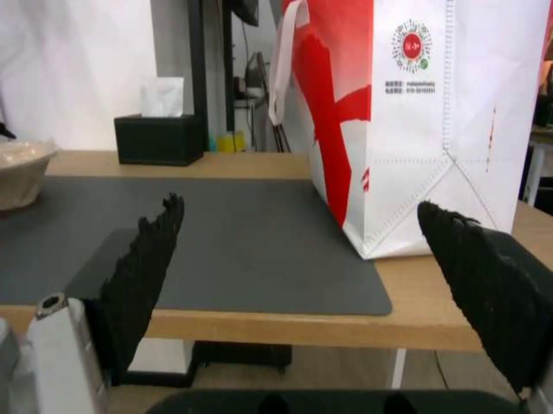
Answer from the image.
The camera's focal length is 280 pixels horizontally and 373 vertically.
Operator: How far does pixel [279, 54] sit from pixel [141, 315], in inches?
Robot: 13.5 in
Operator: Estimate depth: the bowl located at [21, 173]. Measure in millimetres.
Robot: 447 mm
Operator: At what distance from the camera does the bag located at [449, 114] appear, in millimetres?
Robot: 320 mm
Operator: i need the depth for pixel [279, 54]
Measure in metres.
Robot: 0.374 m
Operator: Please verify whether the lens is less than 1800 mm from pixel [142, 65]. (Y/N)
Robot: Y
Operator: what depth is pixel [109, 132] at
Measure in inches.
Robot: 35.7 in
